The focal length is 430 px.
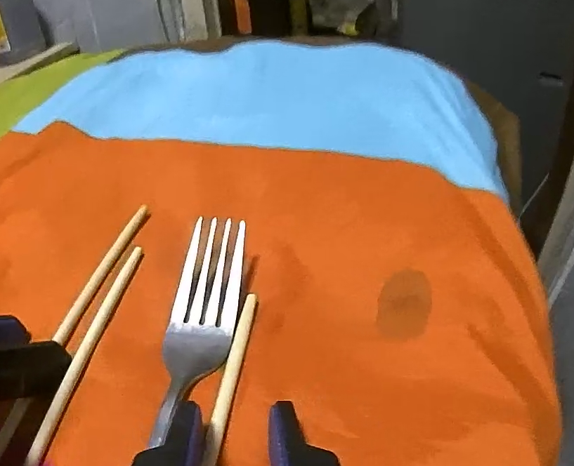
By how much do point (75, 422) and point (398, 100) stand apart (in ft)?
0.85

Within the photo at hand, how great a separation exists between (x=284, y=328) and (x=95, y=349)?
71 millimetres

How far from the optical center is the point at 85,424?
120 mm

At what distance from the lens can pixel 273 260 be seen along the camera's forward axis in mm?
179

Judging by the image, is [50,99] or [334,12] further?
[334,12]

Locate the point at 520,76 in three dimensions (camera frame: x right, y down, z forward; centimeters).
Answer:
(58.8, -40.7, 91.8)

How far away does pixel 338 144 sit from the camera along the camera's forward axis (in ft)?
0.78

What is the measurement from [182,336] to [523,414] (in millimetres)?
122

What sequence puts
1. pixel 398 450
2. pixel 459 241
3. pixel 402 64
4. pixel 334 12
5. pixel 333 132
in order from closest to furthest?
pixel 398 450
pixel 459 241
pixel 333 132
pixel 402 64
pixel 334 12

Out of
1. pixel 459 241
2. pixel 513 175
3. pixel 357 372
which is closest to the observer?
pixel 357 372

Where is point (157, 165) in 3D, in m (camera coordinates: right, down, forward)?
(-0.073, -0.040, 0.240)

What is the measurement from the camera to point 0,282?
17.5 centimetres

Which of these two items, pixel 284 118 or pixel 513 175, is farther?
pixel 513 175

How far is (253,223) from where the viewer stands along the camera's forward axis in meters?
0.20

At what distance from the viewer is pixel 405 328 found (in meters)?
0.15

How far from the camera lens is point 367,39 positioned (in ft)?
4.88

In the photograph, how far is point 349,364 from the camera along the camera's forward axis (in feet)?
0.46

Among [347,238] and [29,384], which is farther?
[347,238]

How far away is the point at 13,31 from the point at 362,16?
1262 millimetres

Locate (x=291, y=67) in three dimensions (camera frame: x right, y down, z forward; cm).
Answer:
(0.6, -13.2, 32.6)

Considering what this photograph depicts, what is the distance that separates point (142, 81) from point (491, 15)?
34.86 inches

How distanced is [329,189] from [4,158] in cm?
22.7

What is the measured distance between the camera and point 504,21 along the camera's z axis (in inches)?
33.21
